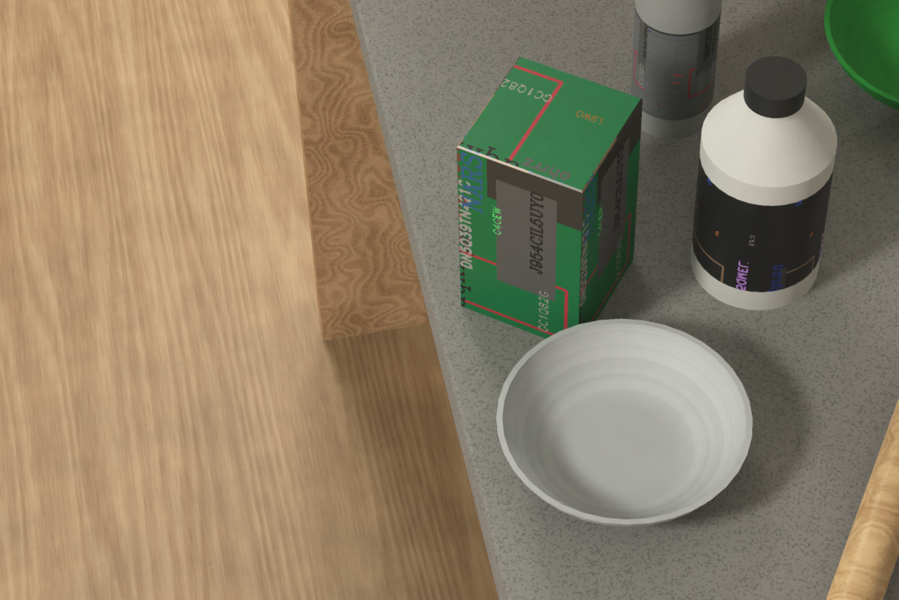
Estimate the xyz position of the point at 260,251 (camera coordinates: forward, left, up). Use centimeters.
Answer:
(225.1, 17.5, 4.5)

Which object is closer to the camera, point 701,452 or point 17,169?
point 701,452

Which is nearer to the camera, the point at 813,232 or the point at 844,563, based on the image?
the point at 844,563

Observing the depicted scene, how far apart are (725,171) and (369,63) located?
0.917ft

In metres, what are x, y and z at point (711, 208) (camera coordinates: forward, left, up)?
(1.233, -0.133, 0.047)

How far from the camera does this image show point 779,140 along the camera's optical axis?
1193mm

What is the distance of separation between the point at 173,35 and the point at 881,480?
1.40 metres

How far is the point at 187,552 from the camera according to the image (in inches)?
80.34

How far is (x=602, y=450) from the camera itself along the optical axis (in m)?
1.21

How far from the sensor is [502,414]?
1.20 metres

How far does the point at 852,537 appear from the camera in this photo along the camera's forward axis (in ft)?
3.80

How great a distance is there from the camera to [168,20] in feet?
8.03

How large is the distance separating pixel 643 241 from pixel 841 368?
0.13 m

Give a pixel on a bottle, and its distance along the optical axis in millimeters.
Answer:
(763, 190), 1200 millimeters

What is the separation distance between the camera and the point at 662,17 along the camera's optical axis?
1283mm

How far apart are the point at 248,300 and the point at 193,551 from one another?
0.27 m

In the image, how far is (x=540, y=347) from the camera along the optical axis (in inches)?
48.17

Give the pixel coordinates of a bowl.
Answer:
[624,422]

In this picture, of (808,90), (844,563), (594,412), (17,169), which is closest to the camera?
(844,563)
